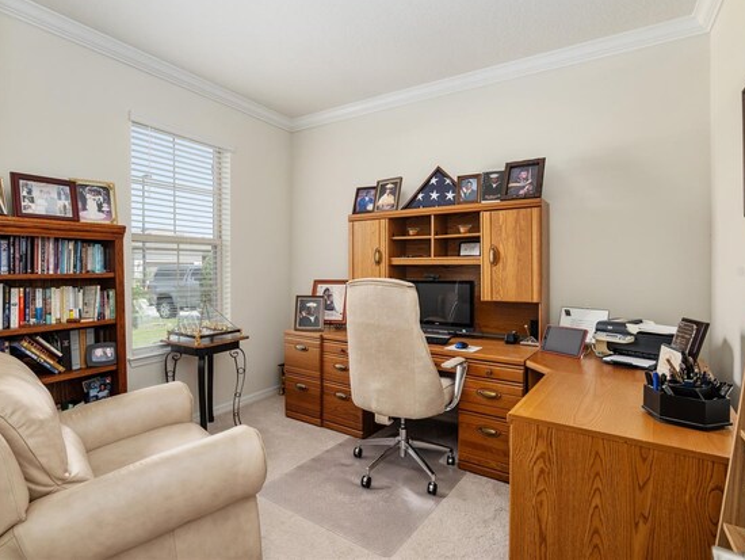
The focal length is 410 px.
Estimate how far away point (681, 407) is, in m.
1.38
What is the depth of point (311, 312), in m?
3.63
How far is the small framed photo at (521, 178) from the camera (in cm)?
289.1
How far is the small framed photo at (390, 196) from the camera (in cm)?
354.9
